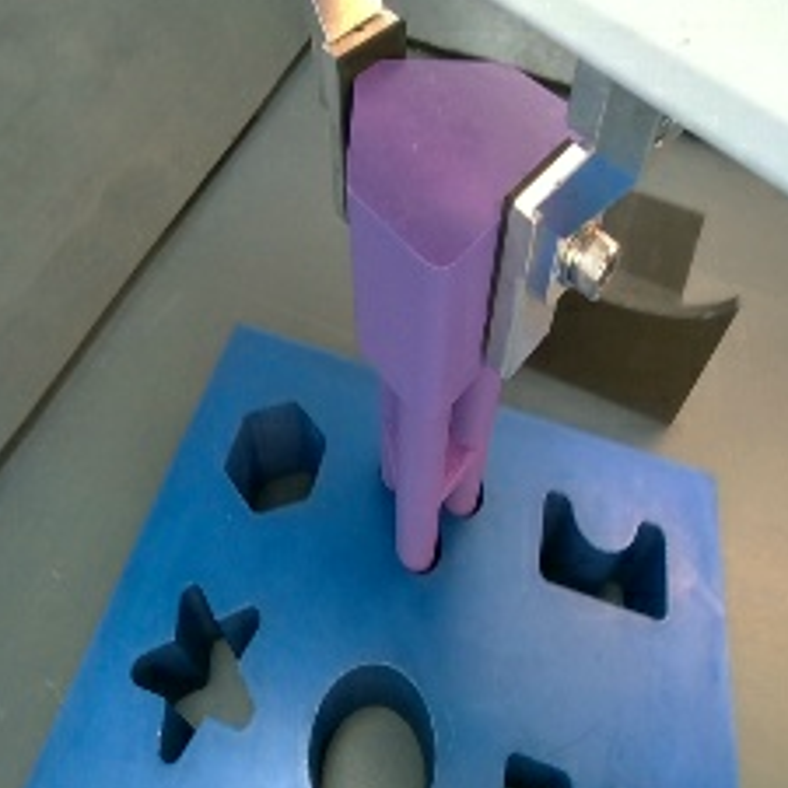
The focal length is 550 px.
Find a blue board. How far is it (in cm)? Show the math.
Location: (565, 646)
Edge pixels: (127, 572), (719, 572)
Size in the image = 719 - 127 = 592 px
Real size: about 23.1 cm
Distance = focal length * real size / size in the image = 550 * 23.1 / 592 = 21.5 cm
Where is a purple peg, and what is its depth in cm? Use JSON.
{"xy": [436, 155], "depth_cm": 14.0}
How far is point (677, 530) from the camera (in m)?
0.223
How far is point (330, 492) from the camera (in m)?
0.227
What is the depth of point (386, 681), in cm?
20.6
